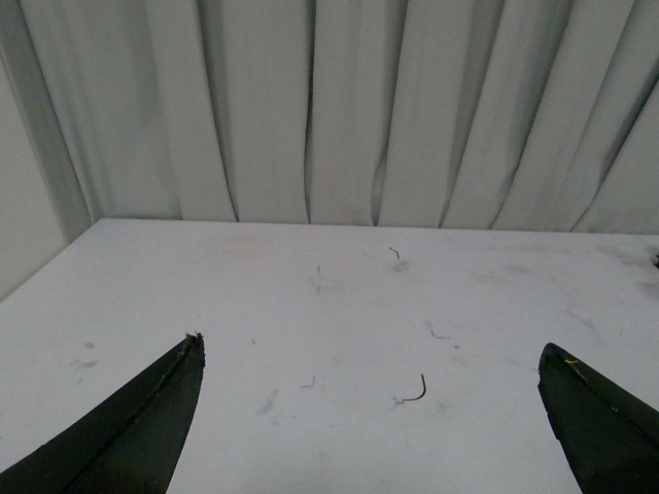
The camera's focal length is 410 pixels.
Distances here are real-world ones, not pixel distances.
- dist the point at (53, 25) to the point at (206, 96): 20.4cm.
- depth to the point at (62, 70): 55.8cm.
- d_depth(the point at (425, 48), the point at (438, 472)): 18.5cm.
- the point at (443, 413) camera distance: 39.0cm.
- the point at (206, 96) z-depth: 57.0cm.
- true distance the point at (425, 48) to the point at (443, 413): 43.7cm.
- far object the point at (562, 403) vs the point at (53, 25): The point at (53, 25).
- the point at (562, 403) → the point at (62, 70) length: 68.9cm.
